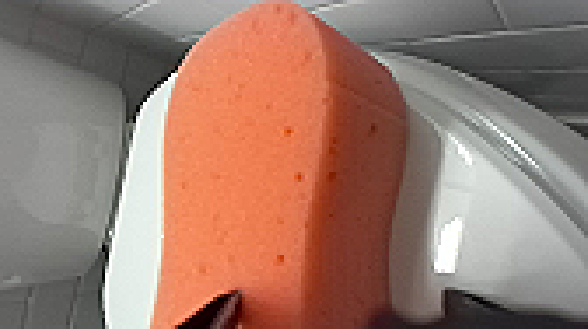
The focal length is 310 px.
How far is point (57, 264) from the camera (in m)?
0.476
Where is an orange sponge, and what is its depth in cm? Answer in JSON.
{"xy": [285, 131], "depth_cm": 11.1}
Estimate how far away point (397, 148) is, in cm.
13.3
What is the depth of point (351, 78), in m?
0.111
